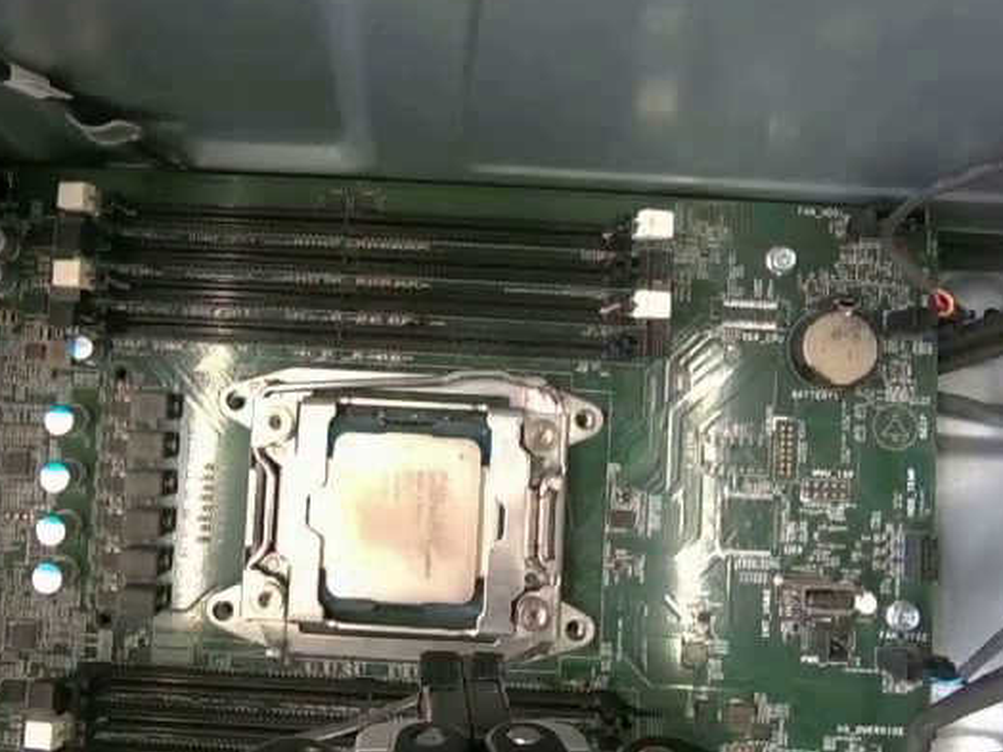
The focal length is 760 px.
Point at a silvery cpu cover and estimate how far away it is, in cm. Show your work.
Pixel: (517, 502)
Edges: (383, 660), (396, 372)
Span in the image = √((396 − 383)² + (660 − 372)²) = 288 px
True span ≈ 7.6 cm
Distance from the camera = focal length × true span ÷ span in the image = 760 × 7.6 ÷ 288 = 20.1 cm
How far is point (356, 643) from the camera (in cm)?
20.0
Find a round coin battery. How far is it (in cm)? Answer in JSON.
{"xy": [835, 341], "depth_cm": 20.0}
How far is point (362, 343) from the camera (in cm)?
20.4
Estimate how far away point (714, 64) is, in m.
0.142
